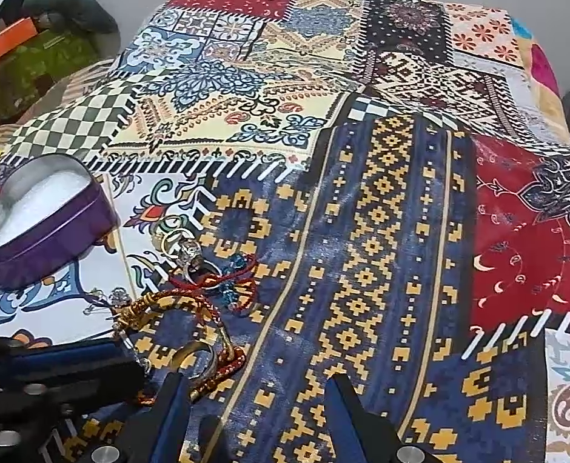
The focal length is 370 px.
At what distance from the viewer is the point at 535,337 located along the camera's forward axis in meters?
0.11

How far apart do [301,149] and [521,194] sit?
0.433 feet

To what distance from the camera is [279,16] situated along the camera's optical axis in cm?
59.9

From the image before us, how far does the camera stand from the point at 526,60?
19.69 inches

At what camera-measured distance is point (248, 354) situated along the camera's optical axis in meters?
0.15

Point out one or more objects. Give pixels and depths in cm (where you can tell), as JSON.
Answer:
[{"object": "red-and-gold braided bracelet", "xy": [168, 304]}, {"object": "purple heart-shaped tin", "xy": [53, 256], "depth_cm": 19.0}]

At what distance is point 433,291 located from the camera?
0.17 meters

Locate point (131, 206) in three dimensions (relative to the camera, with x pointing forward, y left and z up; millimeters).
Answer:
(230, 99, 18)

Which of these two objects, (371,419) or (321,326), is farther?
(321,326)

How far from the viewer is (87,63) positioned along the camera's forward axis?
1.48m

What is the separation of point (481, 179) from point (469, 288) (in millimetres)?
74

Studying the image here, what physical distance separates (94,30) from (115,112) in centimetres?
158.3

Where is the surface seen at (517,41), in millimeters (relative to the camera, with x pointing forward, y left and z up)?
(514, -417, 358)

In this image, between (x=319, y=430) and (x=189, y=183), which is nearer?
(x=319, y=430)

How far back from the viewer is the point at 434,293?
0.16 metres

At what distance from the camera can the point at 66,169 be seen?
0.23 m

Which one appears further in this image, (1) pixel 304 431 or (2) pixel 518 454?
(1) pixel 304 431

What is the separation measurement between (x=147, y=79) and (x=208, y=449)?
34.1 cm
